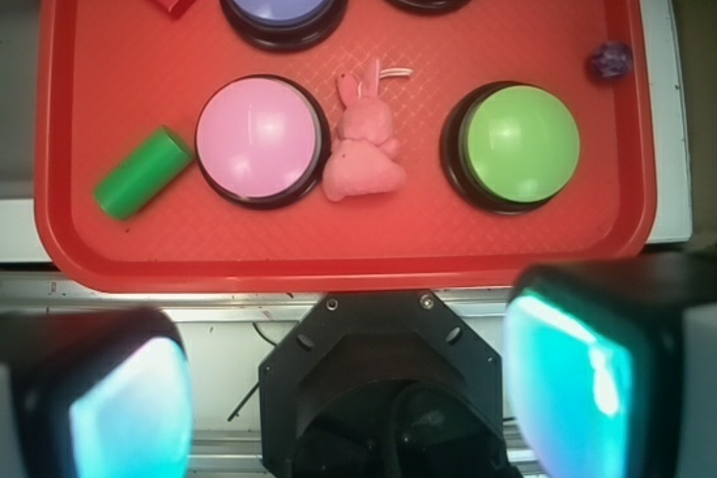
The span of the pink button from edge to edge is 73 mm.
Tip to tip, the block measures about 64 mm.
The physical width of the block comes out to 28 mm.
